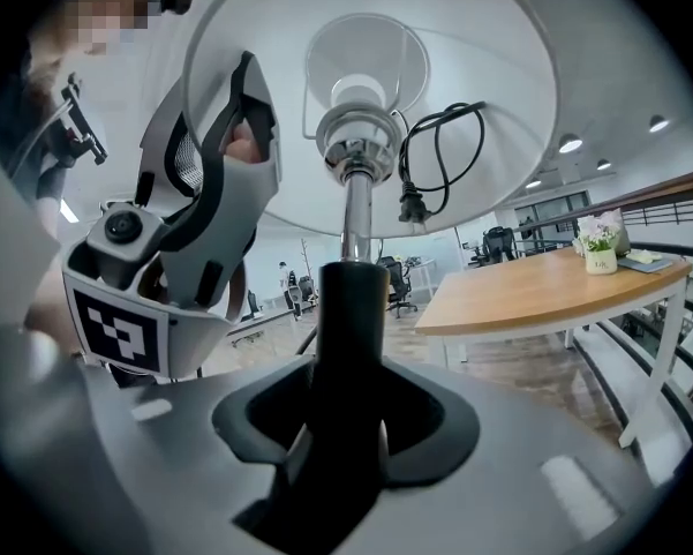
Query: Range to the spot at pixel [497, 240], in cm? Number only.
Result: 232.9
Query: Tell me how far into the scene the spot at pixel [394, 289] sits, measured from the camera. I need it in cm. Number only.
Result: 276.0
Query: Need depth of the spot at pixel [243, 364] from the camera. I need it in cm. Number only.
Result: 229.0
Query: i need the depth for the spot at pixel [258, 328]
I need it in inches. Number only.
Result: 49.2
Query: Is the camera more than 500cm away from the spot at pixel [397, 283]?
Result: No.
